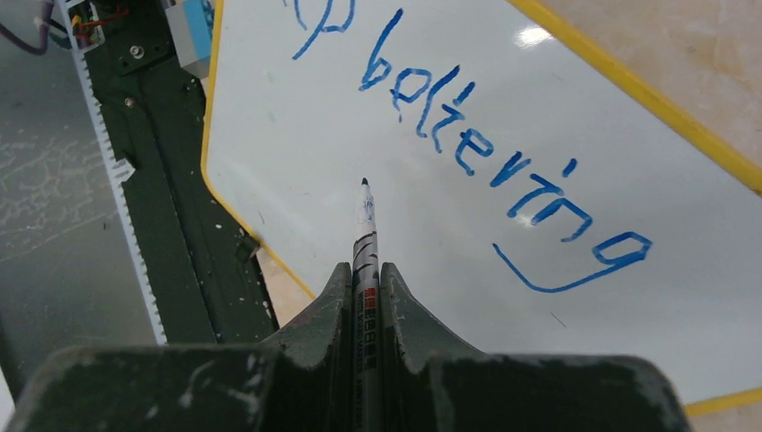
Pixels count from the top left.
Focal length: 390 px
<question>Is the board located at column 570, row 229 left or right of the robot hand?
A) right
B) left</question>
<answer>A</answer>
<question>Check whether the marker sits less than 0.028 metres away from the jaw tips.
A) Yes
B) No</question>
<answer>B</answer>
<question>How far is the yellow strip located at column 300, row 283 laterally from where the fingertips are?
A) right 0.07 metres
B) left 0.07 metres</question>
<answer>B</answer>
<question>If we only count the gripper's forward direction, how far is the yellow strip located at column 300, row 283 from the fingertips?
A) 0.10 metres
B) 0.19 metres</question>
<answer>A</answer>
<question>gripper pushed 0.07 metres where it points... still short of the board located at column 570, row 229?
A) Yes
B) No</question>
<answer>B</answer>
